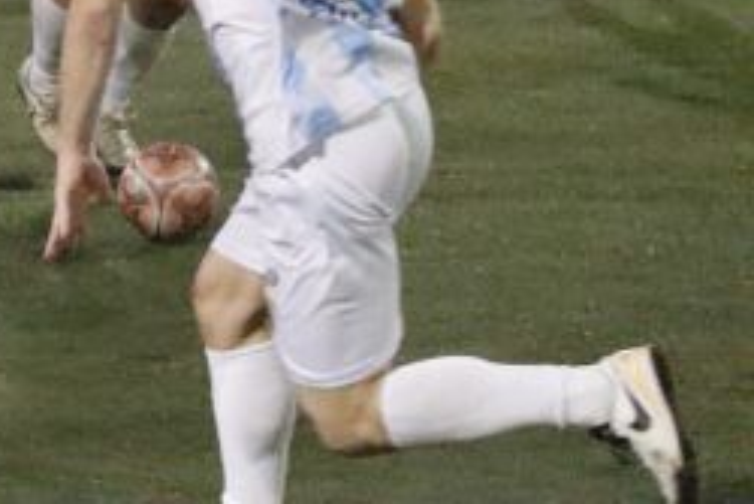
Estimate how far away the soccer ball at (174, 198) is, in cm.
1937.5
